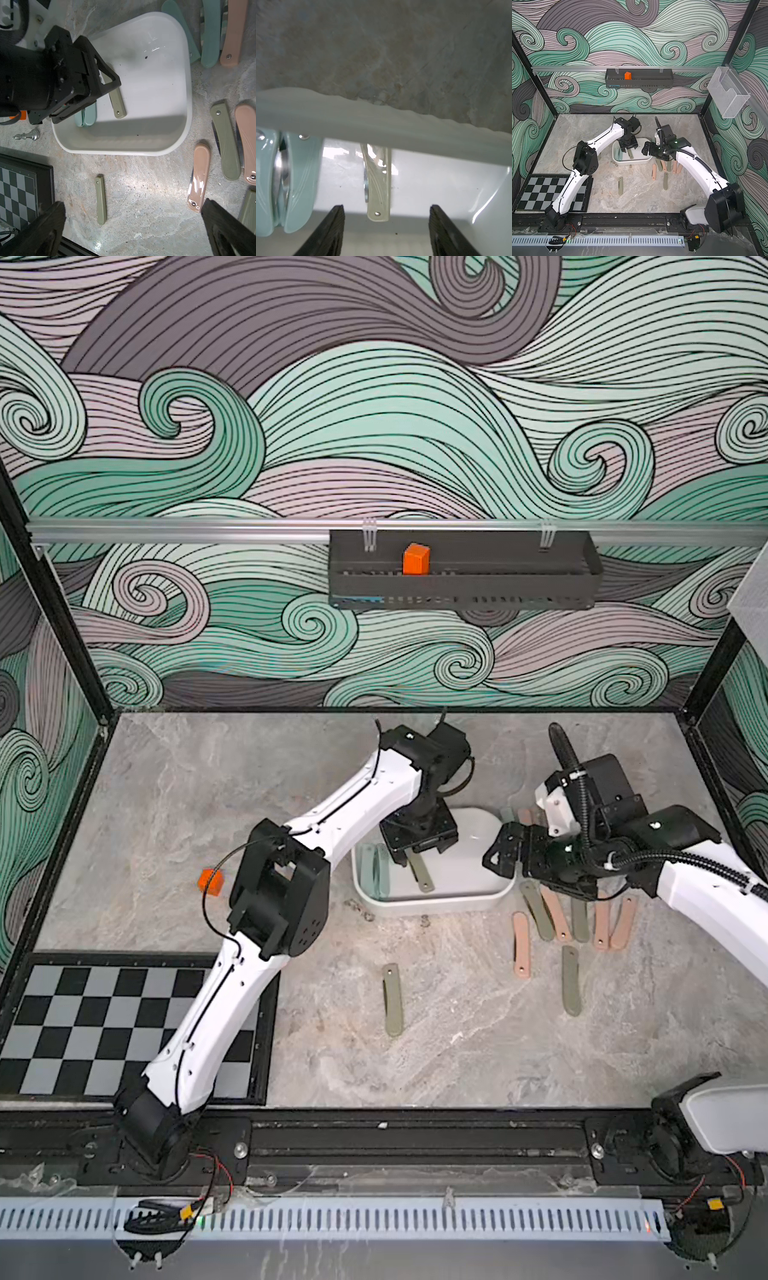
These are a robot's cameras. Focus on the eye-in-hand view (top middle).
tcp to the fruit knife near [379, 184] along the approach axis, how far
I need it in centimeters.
3.2
